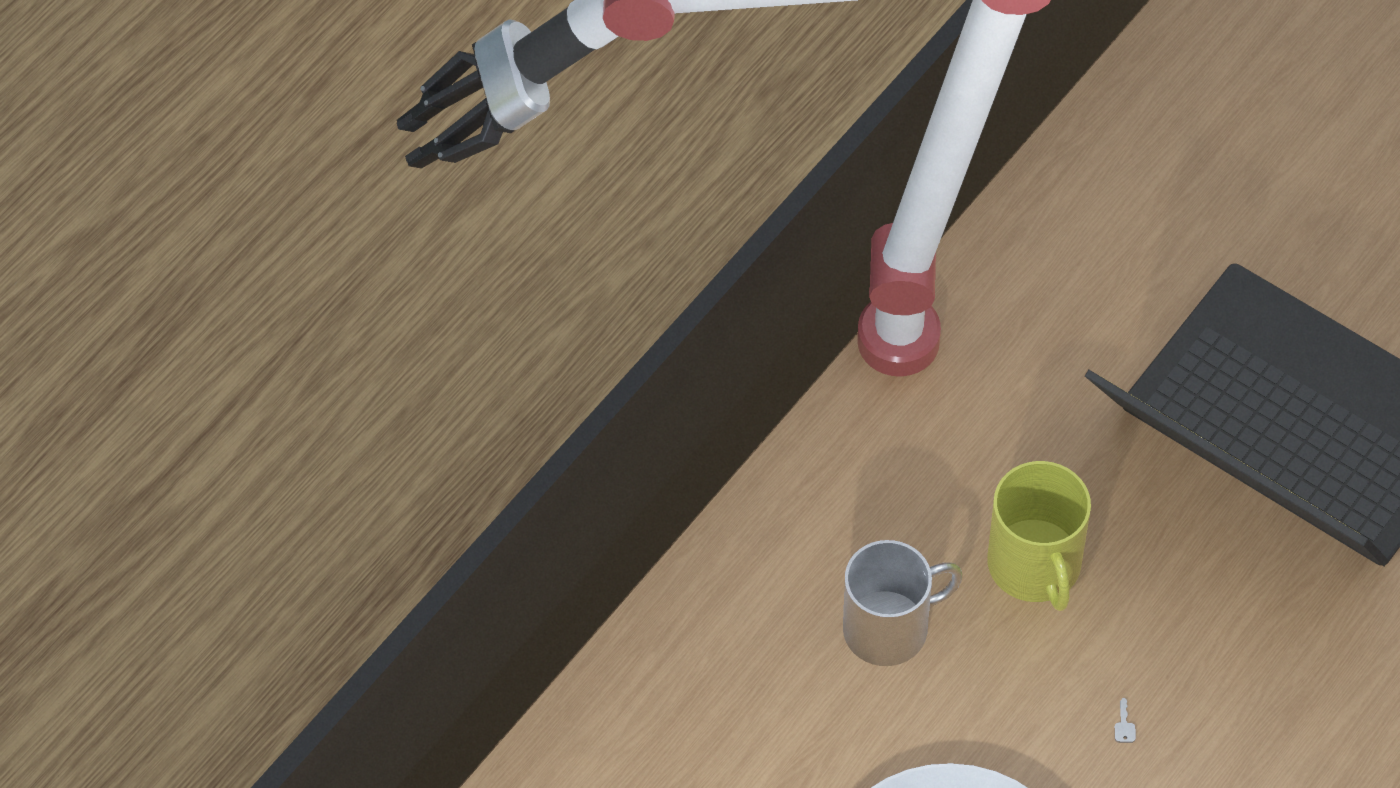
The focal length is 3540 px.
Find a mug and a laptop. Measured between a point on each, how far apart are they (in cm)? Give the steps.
Mug: pixel (1038, 532), depth ~ 345.5 cm
Laptop: pixel (1282, 408), depth ~ 351.4 cm
Offset across the image ~ 27.6 cm
Depth offset = 351.4 - 345.5 = 5.9 cm
Straight-line distance = sqrt(offset across the image**2 + depth offset**2) = sqrt(27.6**2 + 5.9**2) = 28.2 cm
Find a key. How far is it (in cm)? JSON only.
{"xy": [1124, 726], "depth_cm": 334.8}
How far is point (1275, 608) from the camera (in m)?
3.41
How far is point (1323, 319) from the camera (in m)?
3.57
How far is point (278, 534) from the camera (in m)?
4.48
